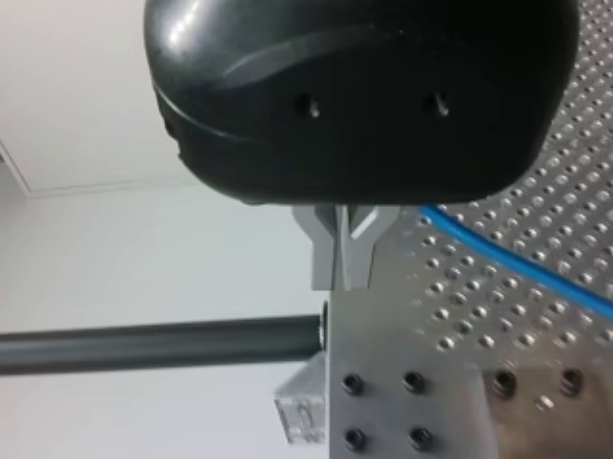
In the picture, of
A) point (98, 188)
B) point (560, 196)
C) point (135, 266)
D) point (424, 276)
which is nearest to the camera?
point (424, 276)

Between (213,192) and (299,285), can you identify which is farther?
(213,192)

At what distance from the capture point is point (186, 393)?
3.706ft

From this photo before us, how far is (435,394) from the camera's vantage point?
0.286 meters

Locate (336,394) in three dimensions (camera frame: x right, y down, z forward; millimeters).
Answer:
(15, 84, 293)

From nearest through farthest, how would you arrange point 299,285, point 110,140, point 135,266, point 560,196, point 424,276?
point 424,276 → point 560,196 → point 299,285 → point 135,266 → point 110,140

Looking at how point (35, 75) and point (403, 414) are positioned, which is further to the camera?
point (35, 75)

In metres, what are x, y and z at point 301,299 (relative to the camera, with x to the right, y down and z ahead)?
(-0.010, 0.153, 1.267)

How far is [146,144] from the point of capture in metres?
1.567

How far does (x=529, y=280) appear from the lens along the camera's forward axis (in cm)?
33.2

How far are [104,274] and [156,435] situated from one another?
50.6 cm

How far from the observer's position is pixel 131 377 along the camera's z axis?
3.891 ft

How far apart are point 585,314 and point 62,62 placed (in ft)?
4.585

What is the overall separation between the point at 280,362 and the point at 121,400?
0.890m

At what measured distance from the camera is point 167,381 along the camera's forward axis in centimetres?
116.0

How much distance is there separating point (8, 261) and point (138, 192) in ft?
1.265

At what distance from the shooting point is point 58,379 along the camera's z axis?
3.995 feet

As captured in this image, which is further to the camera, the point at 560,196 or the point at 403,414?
the point at 560,196

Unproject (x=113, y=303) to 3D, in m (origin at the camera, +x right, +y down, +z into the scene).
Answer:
(-0.452, 0.173, 1.359)

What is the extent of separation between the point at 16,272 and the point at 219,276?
55.7cm

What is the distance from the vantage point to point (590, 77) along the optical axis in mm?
483

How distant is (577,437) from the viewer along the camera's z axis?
0.841ft
